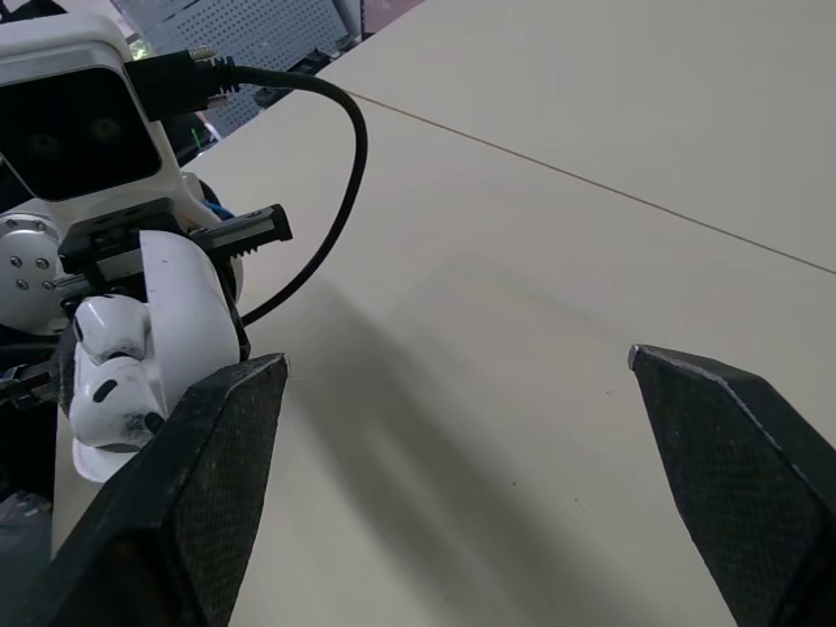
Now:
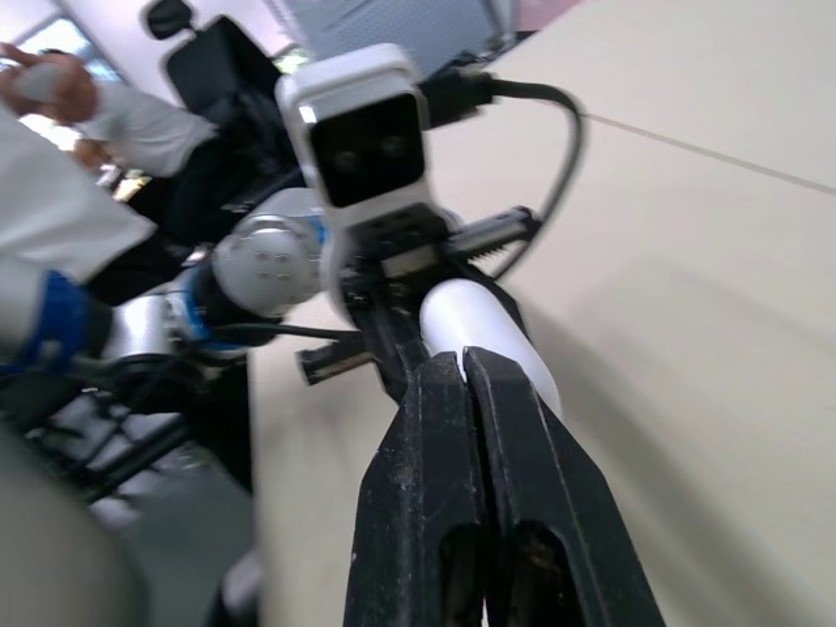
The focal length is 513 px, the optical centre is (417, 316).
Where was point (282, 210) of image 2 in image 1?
[36, 209]
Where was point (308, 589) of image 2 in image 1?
out of view
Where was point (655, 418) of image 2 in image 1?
[457, 415]
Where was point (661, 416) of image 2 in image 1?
[463, 412]
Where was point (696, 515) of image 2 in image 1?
[489, 513]
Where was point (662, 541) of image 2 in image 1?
[457, 545]
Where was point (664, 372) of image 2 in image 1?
[468, 367]
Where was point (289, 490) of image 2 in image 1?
hidden
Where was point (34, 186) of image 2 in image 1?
out of view
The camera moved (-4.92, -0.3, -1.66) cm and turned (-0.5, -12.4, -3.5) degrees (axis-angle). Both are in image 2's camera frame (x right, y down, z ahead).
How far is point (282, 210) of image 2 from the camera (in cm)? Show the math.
Same point in image 1: (36, 209)
Lens distortion: small
With the camera's turn undone = (36, 209) rotated by (0.5, 12.4, 3.5) degrees = (192, 200)
Parallax in x = 192 - 282 = -90 px
Pixels from centre = 192 - 417 = -225 px
Depth = (focal length * move right - pixels from centre * move ahead) / parallax = (513 * (-4.92) - (-225) * (-1.66)) / (-90) = (-2523.96 - 373.5) / (-90) = -2897.46 / (-90) = 32.2 cm
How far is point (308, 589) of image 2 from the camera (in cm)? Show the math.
Same point in image 1: out of view, so can't triangulate
Depth by eye ~ 28.5 cm
